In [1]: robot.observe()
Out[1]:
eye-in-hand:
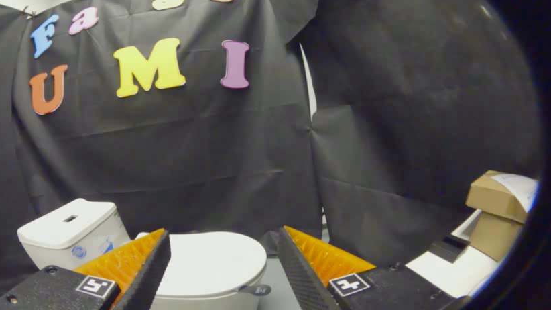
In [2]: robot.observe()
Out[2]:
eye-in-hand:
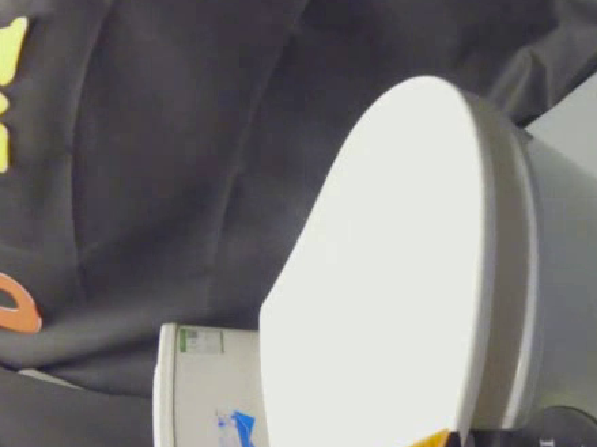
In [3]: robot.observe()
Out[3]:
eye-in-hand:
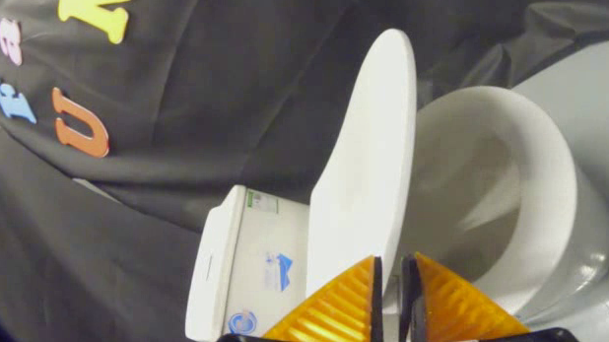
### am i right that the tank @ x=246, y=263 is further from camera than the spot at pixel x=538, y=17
No

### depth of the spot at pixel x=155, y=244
Around 144.3 cm

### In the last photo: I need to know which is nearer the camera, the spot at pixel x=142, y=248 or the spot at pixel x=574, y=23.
The spot at pixel x=574, y=23

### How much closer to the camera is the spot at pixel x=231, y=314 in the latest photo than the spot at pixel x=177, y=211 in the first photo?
69.8 cm

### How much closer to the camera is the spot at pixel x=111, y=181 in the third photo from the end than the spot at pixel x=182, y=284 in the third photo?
40.2 cm

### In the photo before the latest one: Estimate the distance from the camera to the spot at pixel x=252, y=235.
Around 117.3 cm

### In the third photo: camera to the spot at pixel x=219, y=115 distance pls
Around 112.3 cm

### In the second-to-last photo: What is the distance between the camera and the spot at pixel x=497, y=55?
Around 82.7 cm

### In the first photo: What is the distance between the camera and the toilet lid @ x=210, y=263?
Around 51.1 cm

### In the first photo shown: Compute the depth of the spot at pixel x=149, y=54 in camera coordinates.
Around 93.6 cm

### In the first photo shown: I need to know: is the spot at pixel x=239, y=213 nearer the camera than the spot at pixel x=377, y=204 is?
No

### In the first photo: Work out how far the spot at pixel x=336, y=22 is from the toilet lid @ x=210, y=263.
Around 112.0 cm

